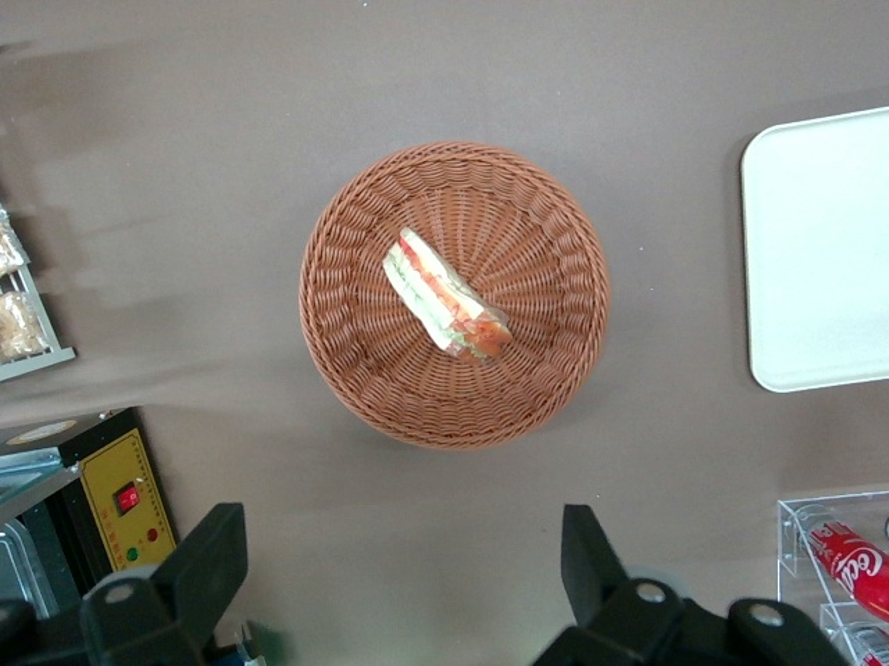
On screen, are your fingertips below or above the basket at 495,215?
below
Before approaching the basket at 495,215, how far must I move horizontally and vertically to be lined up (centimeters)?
right 6.1 / up 11.2
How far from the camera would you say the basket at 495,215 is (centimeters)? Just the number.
53.1
